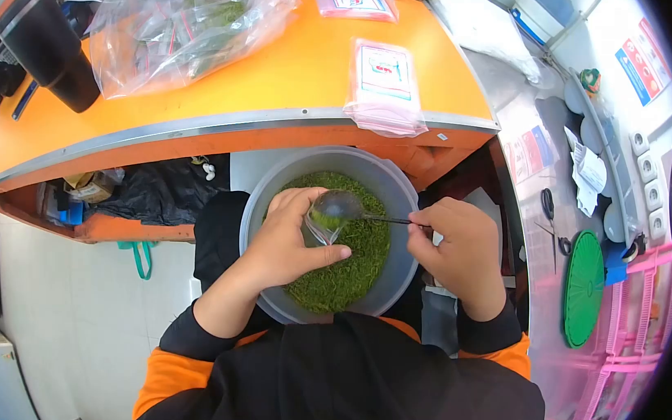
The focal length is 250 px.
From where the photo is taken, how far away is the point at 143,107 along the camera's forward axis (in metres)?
0.226

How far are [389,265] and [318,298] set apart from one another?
13.2cm

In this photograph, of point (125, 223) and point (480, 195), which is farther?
point (125, 223)

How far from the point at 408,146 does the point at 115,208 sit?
46.83 inches

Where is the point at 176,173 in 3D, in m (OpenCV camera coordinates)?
(-0.685, -0.156, 0.918)

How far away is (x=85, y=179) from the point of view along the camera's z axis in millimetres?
619

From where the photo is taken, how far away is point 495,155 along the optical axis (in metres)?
0.357

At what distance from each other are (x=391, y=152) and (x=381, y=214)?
112mm

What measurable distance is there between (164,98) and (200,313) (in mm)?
260

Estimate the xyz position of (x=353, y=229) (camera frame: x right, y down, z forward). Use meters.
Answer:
(0.031, 0.034, 0.446)

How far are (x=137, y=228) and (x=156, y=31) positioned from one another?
957mm

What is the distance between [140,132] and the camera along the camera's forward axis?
9.07 inches

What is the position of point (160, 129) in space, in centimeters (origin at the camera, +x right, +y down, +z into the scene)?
(-20.6, -9.6, 23.3)

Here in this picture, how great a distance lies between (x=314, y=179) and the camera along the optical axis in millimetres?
447

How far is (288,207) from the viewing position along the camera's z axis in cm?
25.2

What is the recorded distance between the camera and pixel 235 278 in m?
0.228

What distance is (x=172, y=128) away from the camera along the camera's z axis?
0.775ft

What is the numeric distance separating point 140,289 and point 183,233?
1.553 feet

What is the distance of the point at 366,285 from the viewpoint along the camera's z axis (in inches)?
15.94
